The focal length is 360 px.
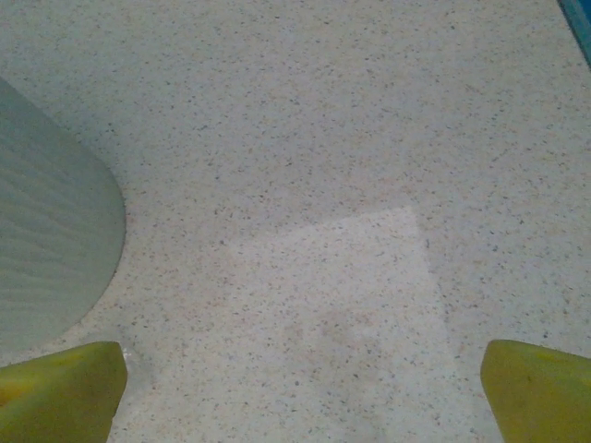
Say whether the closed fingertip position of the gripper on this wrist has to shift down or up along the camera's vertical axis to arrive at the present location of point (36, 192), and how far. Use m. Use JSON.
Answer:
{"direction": "up", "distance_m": 0.056}

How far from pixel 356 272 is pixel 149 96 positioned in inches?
11.68

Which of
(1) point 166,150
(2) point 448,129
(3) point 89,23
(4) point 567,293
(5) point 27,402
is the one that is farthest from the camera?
(3) point 89,23

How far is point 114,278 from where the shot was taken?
34.8 cm

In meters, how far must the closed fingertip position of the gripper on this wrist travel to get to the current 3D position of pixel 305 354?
0.232

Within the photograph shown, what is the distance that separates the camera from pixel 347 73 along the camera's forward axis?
0.382 metres

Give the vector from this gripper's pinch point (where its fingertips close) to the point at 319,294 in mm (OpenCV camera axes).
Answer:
(19, 28, 231)

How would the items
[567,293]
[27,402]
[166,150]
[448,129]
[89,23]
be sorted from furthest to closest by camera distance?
[89,23], [166,150], [448,129], [567,293], [27,402]

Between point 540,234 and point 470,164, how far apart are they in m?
0.087

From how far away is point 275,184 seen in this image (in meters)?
0.357

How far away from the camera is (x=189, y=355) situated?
0.322m

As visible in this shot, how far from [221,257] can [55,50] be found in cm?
33.9

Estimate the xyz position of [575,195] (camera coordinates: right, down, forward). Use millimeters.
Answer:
(253, -27, 325)

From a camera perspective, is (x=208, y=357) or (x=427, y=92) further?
(x=427, y=92)

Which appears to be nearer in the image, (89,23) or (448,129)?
(448,129)

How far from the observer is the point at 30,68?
0.428 metres

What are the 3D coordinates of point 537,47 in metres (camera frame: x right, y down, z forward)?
(0.248, -0.183, 0.367)

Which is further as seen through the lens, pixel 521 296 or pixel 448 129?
pixel 448 129

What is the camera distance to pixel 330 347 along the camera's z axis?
1.022 ft

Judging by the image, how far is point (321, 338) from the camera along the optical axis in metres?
0.314

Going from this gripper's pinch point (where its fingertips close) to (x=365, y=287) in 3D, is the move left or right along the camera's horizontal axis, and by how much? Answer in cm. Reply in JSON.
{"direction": "right", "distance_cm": 5.9}

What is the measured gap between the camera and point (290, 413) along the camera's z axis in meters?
0.301

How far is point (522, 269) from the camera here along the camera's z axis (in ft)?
1.025

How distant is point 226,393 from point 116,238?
0.572 ft

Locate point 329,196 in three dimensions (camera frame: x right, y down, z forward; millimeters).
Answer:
(31, -28, 348)

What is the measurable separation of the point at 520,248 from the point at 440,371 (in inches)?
5.08

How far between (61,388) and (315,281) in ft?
0.874
